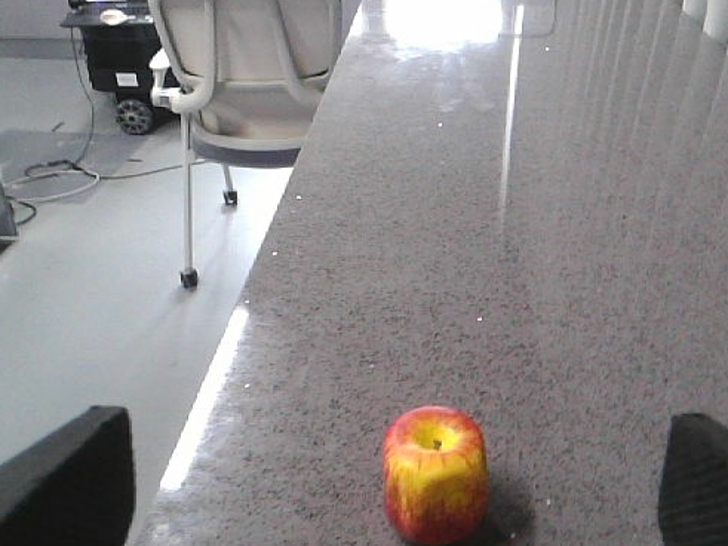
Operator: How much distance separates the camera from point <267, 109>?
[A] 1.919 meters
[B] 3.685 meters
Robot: A
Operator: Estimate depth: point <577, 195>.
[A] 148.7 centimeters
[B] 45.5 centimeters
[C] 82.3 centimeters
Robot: C
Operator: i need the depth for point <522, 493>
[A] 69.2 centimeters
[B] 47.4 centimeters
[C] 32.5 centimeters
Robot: B
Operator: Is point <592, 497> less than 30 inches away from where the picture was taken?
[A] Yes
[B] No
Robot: A
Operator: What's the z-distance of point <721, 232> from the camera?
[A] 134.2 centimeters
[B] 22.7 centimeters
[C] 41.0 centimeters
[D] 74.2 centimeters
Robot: D
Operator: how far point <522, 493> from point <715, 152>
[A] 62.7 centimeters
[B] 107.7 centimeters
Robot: A
